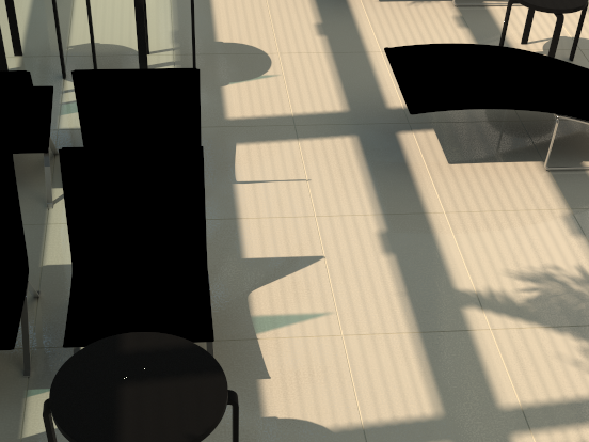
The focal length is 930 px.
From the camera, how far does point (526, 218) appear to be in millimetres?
6033

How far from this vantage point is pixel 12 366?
4.69 meters

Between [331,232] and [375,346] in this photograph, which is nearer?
[375,346]

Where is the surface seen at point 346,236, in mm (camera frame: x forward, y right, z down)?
(5784, 314, 100)

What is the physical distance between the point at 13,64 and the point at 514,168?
382 cm

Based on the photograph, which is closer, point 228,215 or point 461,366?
point 461,366

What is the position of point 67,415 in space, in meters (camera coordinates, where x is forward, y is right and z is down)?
(3.38, -0.84, 0.71)

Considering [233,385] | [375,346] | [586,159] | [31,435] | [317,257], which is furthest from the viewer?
[586,159]

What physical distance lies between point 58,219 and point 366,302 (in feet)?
6.49

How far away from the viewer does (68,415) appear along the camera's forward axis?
3377 mm

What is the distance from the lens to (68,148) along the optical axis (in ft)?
15.6

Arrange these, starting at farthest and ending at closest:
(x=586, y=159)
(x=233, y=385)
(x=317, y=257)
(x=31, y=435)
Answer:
(x=586, y=159) > (x=317, y=257) > (x=233, y=385) > (x=31, y=435)

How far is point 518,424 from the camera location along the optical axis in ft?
14.8

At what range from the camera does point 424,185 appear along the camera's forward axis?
630 centimetres

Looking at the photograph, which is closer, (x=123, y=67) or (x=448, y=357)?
(x=448, y=357)

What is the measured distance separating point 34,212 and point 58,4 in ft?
10.2

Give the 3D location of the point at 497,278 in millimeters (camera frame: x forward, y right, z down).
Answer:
(5502, 1182, 334)

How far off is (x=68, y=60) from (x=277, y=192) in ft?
7.83

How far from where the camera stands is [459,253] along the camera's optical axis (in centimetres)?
569

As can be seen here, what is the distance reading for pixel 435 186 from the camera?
630cm

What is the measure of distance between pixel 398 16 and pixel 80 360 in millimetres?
5611

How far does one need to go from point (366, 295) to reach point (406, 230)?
713 millimetres

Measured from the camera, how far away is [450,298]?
5.32m
